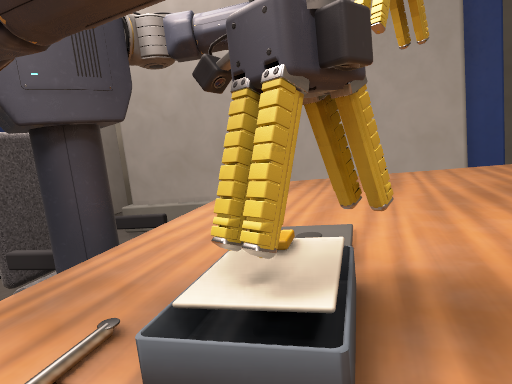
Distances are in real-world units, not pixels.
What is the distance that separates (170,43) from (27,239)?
931 mm

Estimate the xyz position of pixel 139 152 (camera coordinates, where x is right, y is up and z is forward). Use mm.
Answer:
(-1505, 510, 4510)

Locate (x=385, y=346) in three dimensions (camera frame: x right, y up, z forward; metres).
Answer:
(0.077, -0.092, 0.207)

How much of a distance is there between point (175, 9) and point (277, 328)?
4.53 meters

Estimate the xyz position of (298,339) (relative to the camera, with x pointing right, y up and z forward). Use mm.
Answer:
(27, -93, 219)

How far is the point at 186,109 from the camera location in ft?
13.89

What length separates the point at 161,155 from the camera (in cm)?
442.8

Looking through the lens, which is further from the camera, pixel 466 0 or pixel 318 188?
pixel 466 0

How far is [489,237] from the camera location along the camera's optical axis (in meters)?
0.38

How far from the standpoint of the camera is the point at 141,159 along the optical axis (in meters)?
4.52

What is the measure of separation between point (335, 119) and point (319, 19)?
0.305 ft

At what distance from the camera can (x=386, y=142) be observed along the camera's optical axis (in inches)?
144.31

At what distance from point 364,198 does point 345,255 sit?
0.41m

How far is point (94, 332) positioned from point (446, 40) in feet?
13.13

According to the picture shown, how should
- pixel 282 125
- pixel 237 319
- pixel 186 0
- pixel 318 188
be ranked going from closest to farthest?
pixel 282 125
pixel 237 319
pixel 318 188
pixel 186 0

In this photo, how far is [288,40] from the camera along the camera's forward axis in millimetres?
201

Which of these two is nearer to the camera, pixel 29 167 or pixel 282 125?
pixel 282 125

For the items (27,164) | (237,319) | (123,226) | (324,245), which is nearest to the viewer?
(237,319)

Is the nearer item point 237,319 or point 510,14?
point 237,319

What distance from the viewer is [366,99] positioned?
26.4 cm

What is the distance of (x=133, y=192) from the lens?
463.3 cm

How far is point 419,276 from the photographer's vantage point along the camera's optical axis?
0.978ft

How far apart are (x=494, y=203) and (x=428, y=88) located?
3418mm
